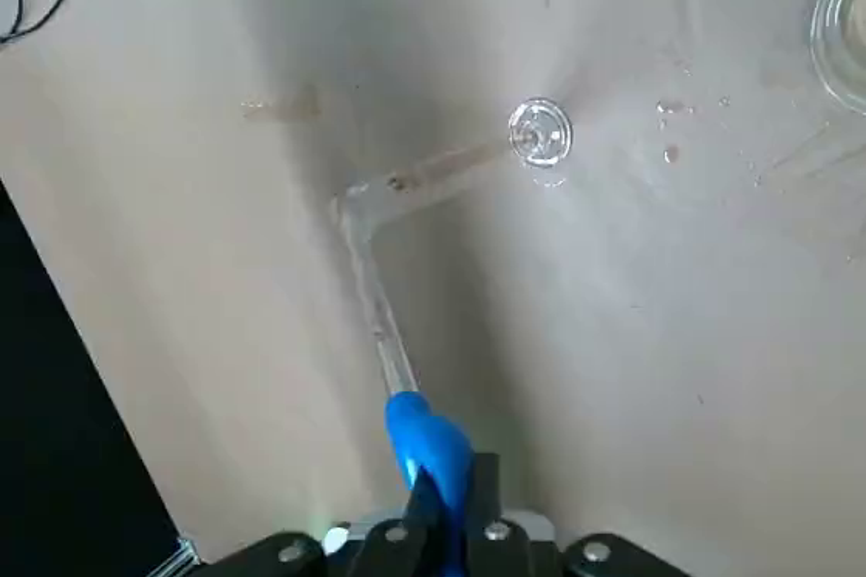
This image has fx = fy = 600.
How far must I translate sideways so my jaws align with the pipette near x=404, y=407? (in centimeters)
Left by 1.5 cm.
Estimate the camera's range to the pipette near x=404, y=407.
A. 22.6 cm
B. 9.9 cm
C. 34.2 cm
D. 14.9 cm
D
wrist view, how much up or down to line the jaws with the pipette near x=404, y=407?
A. up by 2.1 cm
B. down by 2.1 cm
A
